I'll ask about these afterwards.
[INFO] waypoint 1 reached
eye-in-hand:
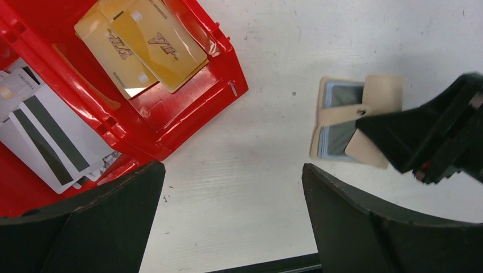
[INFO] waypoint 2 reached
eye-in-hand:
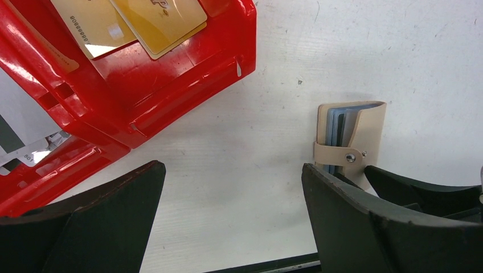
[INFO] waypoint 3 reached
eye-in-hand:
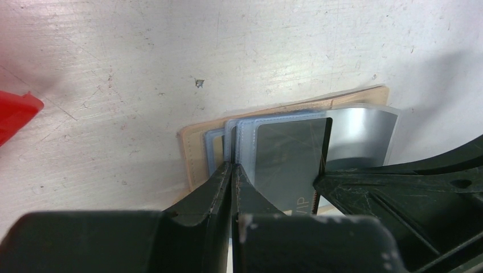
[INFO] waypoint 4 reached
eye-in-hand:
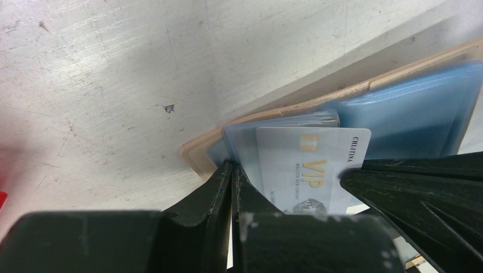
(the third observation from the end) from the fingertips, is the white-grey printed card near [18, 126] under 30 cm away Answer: yes
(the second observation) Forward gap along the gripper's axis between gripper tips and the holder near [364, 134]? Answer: approx. 9.2 cm
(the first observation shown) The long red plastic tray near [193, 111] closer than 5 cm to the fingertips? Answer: no
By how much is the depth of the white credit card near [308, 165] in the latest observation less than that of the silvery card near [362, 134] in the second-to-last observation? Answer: 6.1 cm
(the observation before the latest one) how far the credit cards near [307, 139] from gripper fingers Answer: approx. 5.9 cm
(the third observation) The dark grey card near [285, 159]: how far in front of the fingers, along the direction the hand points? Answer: approx. 1.6 cm
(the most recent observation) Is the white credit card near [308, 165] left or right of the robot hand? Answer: right
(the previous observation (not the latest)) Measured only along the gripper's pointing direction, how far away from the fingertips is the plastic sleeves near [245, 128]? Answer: approx. 1.9 cm
